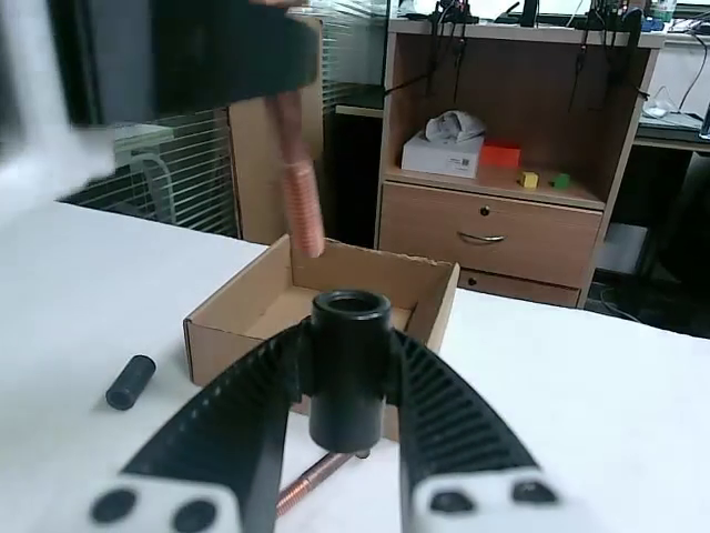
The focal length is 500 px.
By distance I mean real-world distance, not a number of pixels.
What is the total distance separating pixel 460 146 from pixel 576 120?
1.091 ft

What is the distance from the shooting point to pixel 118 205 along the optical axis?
111.5 centimetres

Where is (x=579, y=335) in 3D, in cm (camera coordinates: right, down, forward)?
(18.0, 5.8, 42.2)

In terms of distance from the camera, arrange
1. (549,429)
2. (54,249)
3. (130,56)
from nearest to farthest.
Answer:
(130,56)
(549,429)
(54,249)

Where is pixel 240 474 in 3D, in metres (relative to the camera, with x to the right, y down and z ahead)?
(-0.020, 0.034, 0.082)

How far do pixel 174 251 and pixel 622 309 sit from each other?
1.925m

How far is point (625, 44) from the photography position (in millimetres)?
982

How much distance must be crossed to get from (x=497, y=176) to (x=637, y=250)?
106.2cm

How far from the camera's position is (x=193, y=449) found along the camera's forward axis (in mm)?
86

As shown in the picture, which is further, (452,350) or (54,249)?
(54,249)

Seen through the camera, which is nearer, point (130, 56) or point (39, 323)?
point (130, 56)

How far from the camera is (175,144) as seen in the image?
1174mm

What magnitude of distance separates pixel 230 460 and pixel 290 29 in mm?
81

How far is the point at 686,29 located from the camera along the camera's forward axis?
1.769 metres

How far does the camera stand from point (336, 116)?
5.717 feet

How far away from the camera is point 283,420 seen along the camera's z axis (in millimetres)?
107

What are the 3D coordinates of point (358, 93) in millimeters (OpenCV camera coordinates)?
(-23, -651, 1886)

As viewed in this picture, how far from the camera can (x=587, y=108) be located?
133.4 cm

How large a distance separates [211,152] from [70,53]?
126.0cm

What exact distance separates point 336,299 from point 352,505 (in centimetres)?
16.9

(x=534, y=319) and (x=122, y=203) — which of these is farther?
(x=122, y=203)

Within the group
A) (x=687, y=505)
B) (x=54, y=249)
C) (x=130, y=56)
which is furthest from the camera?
(x=54, y=249)

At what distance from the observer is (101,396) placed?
1.046 ft
